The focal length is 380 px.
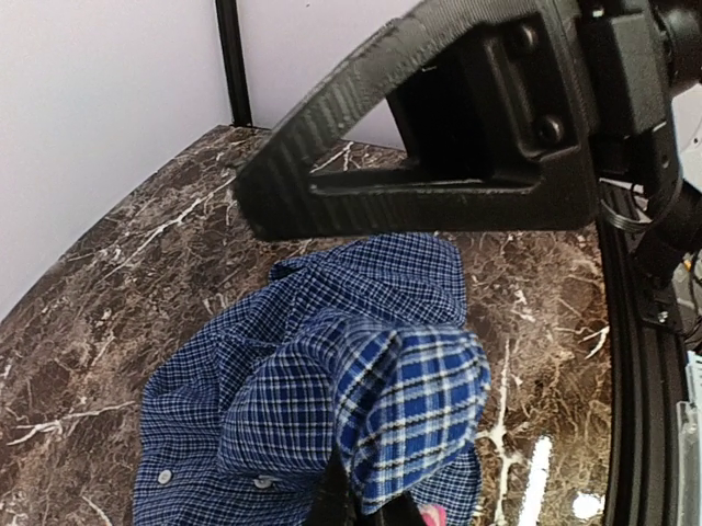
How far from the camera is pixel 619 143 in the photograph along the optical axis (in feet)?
0.243

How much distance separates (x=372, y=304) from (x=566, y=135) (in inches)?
10.08

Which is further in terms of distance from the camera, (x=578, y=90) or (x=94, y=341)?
(x=94, y=341)

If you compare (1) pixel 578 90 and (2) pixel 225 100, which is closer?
(1) pixel 578 90

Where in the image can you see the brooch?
[430,515]

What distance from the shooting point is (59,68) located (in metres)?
0.361

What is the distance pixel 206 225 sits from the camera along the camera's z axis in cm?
47.6

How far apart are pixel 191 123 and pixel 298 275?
48.5 cm

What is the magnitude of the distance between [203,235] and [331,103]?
0.433 metres

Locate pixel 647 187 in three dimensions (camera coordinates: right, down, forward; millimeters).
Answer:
(76, -18, 73)

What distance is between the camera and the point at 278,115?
72.8 centimetres

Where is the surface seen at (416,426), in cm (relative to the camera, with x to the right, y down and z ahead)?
(1.5, 3.5, 7.3)

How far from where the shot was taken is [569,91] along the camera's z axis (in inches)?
2.59

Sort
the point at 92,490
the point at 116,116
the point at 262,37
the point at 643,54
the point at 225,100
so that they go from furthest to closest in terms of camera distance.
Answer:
the point at 225,100
the point at 262,37
the point at 116,116
the point at 92,490
the point at 643,54

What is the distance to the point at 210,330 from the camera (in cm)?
31.1

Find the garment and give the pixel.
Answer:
(362, 384)

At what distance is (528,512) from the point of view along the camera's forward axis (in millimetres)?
224

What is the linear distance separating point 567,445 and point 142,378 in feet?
1.299

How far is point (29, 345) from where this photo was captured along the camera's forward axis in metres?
0.333
